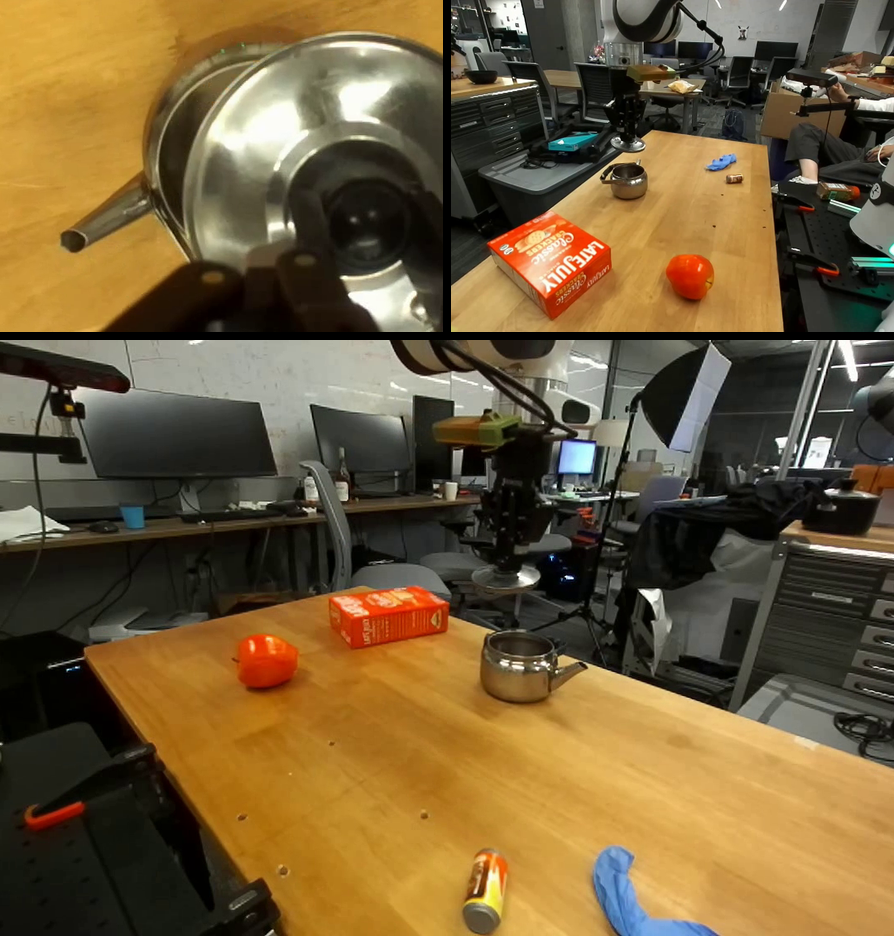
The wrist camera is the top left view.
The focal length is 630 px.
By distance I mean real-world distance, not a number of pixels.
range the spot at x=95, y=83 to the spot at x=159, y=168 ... 93 millimeters
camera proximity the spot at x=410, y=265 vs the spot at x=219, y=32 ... the spot at x=410, y=265
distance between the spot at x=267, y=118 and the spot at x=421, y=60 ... 45 millimeters
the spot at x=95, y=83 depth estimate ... 348 millimeters
